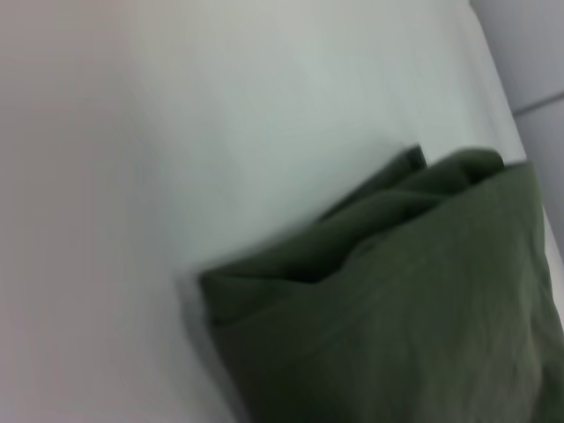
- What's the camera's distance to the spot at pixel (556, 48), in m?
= 0.646
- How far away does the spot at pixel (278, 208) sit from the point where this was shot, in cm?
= 23.0
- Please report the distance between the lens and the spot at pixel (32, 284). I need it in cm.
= 13.9
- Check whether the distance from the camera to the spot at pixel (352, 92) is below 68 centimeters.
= yes
